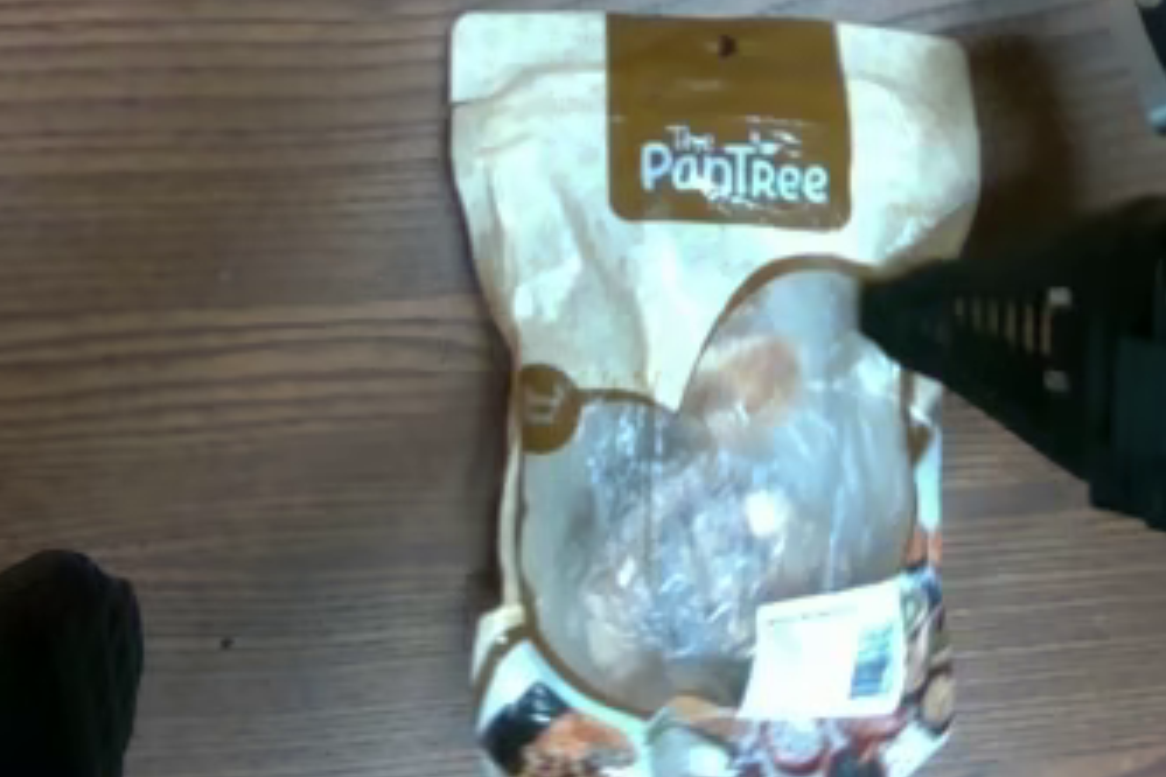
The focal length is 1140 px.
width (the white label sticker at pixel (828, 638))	1.7 in
